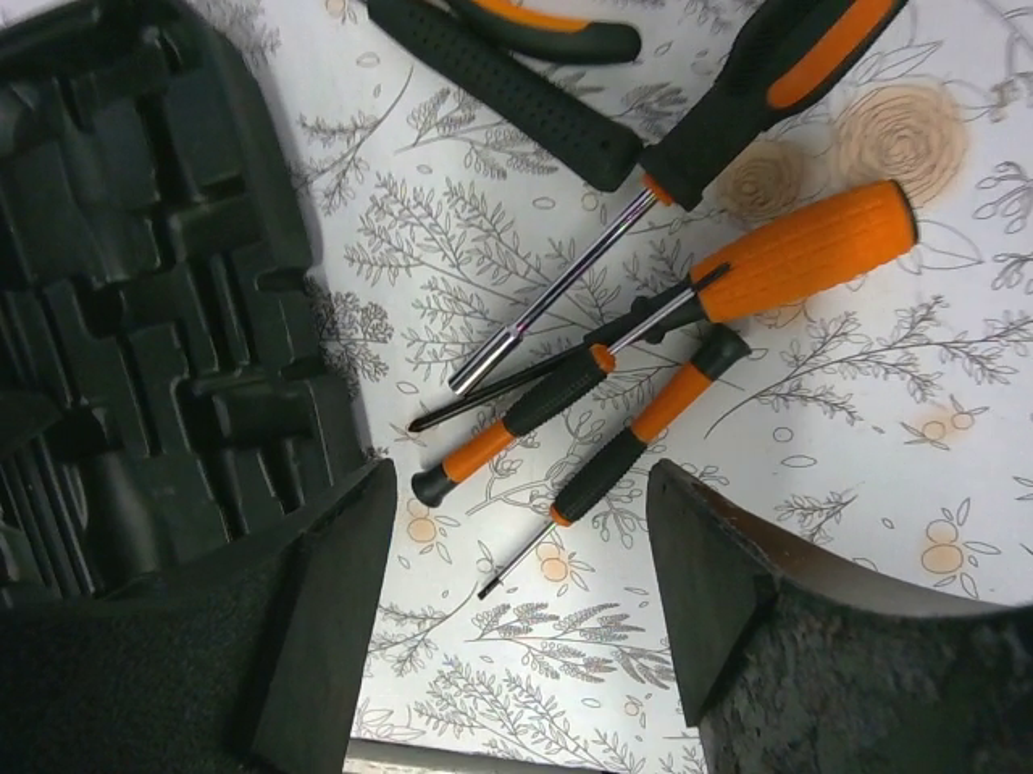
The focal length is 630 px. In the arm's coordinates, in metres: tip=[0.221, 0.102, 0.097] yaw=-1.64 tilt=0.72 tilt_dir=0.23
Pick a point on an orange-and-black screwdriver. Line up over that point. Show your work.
Orange-and-black screwdriver: pixel (833, 241)
Going straight down, the gripper lands at: (576, 407)
Gap right in the picture ≈ 0.077 m
Gap up in the picture ≈ 0.055 m
Picture right, in the arm's axes = (cos(yaw), sin(yaw)) = (cos(-1.64), sin(-1.64)) = (-0.069, -0.998)
Picture up, in the arm's axes = (-sin(yaw), cos(yaw)) = (0.998, -0.069)
Move = gap right * picture right + gap up * picture up = 0.077 * (-0.069, -0.998) + 0.055 * (0.998, -0.069) = (0.050, -0.081) m
Goal = tip + move = (0.221, 0.102) + (0.050, -0.081) = (0.271, 0.021) m
Length of the move = sqrt(0.050^2 + (-0.081)^2) = 0.095 m
Lined up before the move (within 0.02 m)? 0.095 >= 0.02, so no
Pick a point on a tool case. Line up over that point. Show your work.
Tool case: pixel (196, 507)
Going straight down, the gripper lands at: (576, 407)
Gap right in the picture ≈ -0.158 m
Gap up in the picture ≈ -0.048 m
Picture right, in the arm's axes = (cos(yaw), sin(yaw)) = (cos(-1.64), sin(-1.64)) = (-0.069, -0.998)
Picture up, in the arm's axes = (-sin(yaw), cos(yaw)) = (0.998, -0.069)
Move = gap right * picture right + gap up * picture up = -0.158 * (-0.069, -0.998) + (-0.048) * (0.998, -0.069) = (-0.037, 0.161) m
Goal = tip + move = (0.221, 0.102) + (-0.037, 0.161) = (0.184, 0.263) m
Length of the move = sqrt((-0.037)^2 + 0.161^2) = 0.165 m
Lined up before the move (within 0.02 m)? 0.165 >= 0.02, so no
